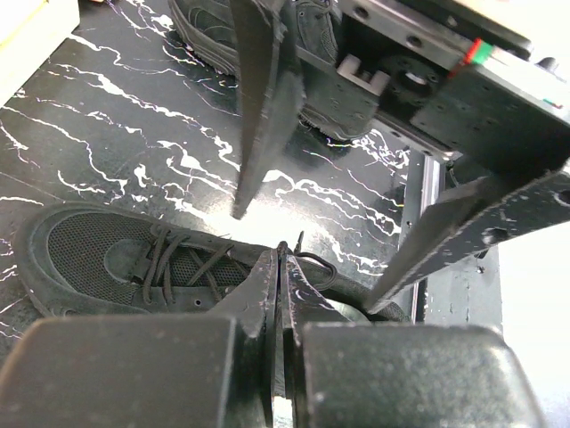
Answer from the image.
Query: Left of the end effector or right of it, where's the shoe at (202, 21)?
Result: left
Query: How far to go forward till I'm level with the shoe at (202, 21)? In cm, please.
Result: 31.8
